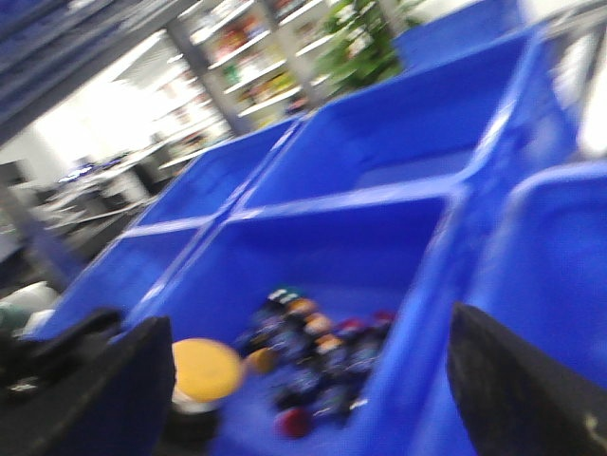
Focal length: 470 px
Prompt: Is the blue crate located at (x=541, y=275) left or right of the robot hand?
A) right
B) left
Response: A

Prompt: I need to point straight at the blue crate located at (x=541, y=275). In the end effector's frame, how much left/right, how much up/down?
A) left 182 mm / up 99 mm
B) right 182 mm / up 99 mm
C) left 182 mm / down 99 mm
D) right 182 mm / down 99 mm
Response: D

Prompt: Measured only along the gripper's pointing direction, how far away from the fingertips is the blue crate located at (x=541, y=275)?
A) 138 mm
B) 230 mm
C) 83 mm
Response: B

